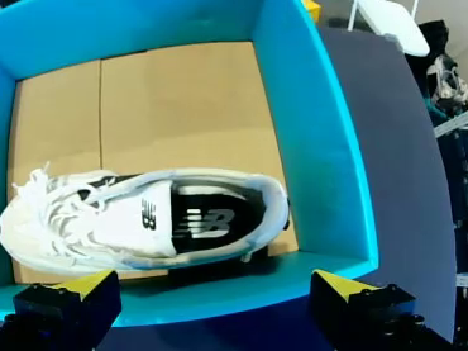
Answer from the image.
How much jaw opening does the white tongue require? around 4 centimetres
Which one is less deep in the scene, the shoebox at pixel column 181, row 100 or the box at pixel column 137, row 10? the box
